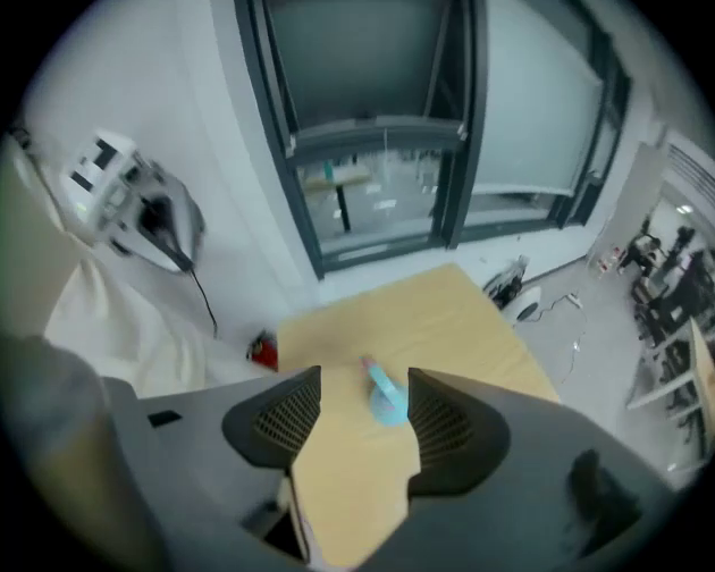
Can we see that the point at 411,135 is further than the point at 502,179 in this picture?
No

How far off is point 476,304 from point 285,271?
0.686 m

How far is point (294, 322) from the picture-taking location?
48.3 cm

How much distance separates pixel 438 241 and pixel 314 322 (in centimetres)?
104.9

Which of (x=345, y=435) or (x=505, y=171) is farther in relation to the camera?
(x=505, y=171)

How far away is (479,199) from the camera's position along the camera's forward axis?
4.363 ft

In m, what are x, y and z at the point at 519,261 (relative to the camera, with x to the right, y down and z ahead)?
(1.107, -0.169, 0.903)

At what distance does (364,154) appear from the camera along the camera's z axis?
64.5cm

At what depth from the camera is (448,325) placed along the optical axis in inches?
15.82

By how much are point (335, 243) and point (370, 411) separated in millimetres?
1164

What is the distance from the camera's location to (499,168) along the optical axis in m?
0.801

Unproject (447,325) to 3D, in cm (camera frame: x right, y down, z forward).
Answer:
(23.1, 10.1, 40.2)

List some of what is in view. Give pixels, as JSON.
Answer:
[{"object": "spray bottle", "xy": [387, 401]}]

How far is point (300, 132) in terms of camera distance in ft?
1.777

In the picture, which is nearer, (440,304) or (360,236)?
(440,304)

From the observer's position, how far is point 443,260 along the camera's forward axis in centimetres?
105.8

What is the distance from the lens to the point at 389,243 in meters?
1.165

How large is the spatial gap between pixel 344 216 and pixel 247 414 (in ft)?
6.463
